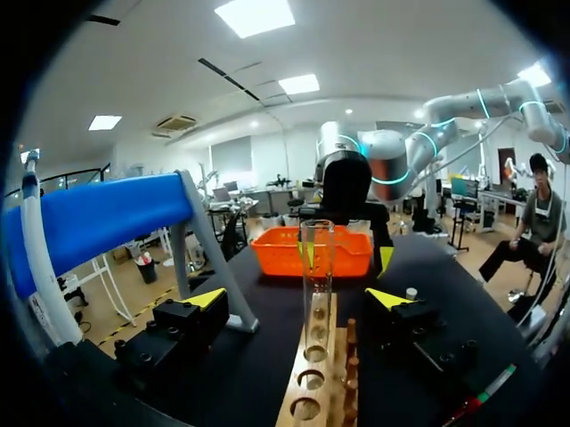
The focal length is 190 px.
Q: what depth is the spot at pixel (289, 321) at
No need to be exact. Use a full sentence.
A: The estimated depth of the spot at pixel (289, 321) from the camera is 30 cm.
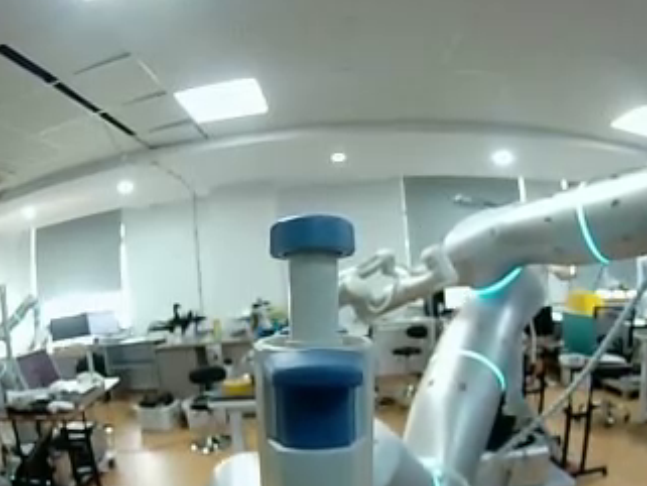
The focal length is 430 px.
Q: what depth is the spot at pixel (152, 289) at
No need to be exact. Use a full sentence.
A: The estimated depth of the spot at pixel (152, 289) from the camera is 504 cm.
